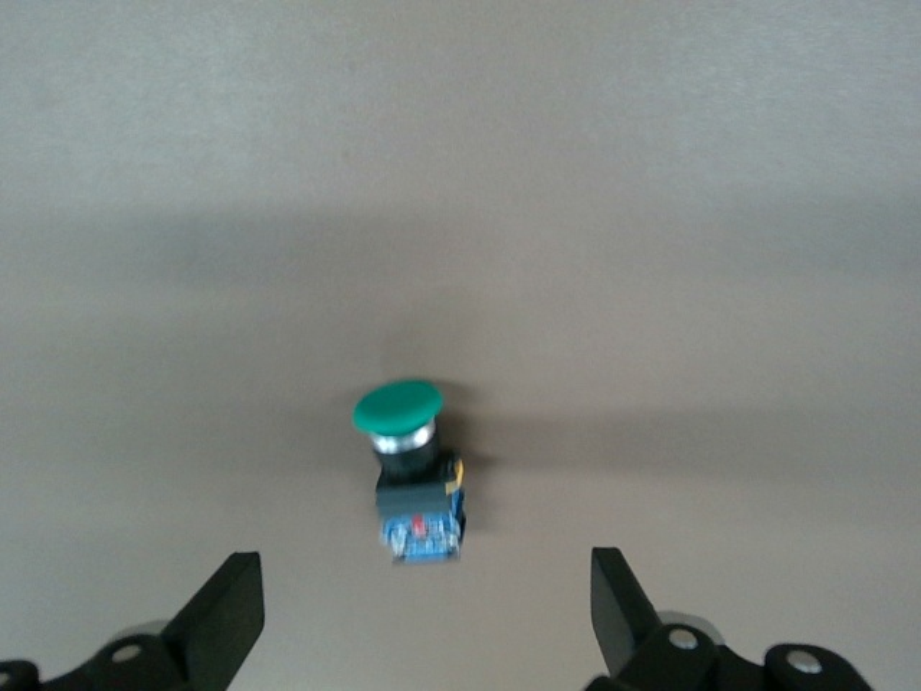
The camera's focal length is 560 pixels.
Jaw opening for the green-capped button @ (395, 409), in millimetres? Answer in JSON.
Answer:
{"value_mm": 38}
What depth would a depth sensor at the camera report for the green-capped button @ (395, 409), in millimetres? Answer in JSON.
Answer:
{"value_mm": 233}
